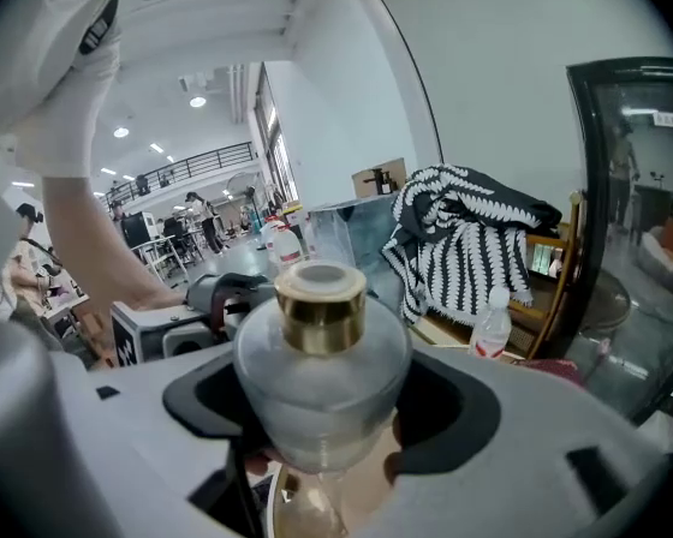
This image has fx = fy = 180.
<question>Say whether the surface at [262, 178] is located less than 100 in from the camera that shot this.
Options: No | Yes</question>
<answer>No</answer>
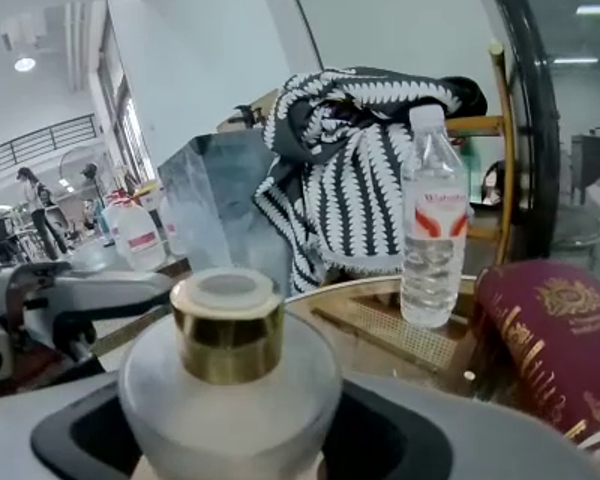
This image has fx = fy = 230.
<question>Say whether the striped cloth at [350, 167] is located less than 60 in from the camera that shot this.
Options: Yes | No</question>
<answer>Yes</answer>
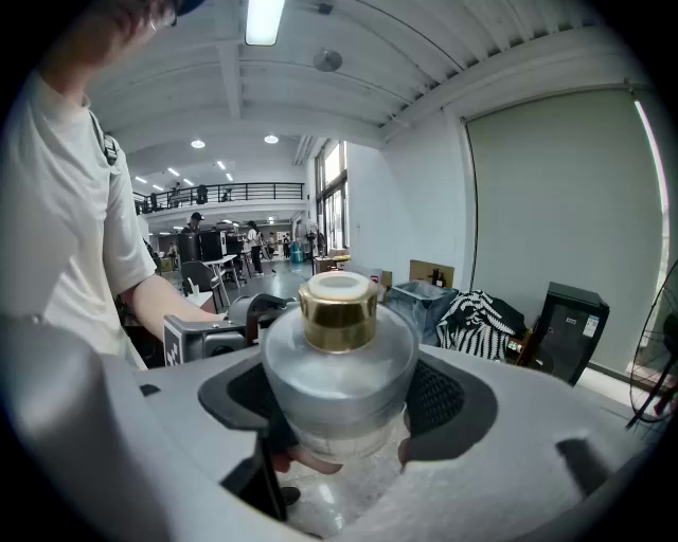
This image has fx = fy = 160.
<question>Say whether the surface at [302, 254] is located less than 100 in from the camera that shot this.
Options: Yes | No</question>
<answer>No</answer>
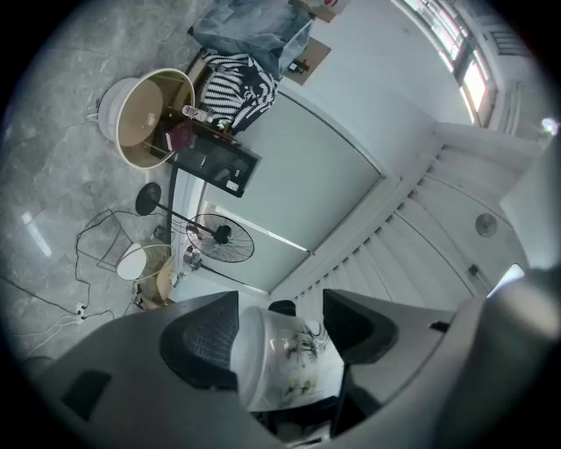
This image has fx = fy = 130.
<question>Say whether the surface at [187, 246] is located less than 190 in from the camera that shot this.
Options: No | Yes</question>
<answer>Yes</answer>
